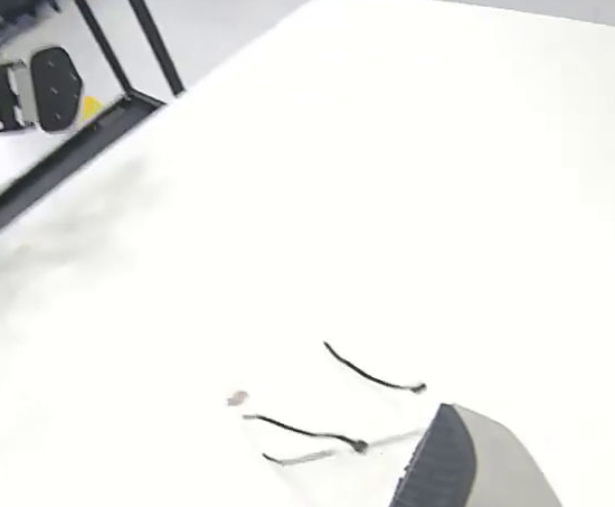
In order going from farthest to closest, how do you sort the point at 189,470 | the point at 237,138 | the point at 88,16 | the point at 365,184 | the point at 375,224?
the point at 88,16 > the point at 237,138 > the point at 365,184 > the point at 375,224 > the point at 189,470

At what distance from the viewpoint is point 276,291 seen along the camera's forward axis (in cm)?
36.0

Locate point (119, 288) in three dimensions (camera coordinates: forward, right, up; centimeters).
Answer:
(41.8, -15.0, -2.9)

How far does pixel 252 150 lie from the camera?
0.511m

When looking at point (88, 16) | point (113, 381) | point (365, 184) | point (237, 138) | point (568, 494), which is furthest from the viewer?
point (88, 16)

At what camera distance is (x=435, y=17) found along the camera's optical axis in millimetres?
603

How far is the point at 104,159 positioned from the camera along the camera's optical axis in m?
0.604

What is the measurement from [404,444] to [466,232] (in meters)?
0.145

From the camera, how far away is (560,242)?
323mm

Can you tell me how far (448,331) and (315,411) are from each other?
0.079 meters

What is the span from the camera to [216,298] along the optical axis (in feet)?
1.222

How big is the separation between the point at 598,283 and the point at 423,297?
0.264 feet

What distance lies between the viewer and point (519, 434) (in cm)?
24.4

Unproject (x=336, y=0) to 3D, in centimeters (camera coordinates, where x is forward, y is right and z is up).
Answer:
(72.3, 2.8, 28.9)

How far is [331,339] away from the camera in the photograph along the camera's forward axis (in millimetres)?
315

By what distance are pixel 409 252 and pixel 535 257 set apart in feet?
0.216

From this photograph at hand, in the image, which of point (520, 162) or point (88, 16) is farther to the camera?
point (88, 16)

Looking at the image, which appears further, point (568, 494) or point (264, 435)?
point (264, 435)

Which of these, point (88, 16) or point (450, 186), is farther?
point (88, 16)

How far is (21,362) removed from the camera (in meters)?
0.388

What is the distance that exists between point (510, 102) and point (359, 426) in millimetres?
282

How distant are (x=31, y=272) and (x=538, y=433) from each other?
1.435 feet

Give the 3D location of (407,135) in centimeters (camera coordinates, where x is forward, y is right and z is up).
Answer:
(45.0, 7.1, 8.1)
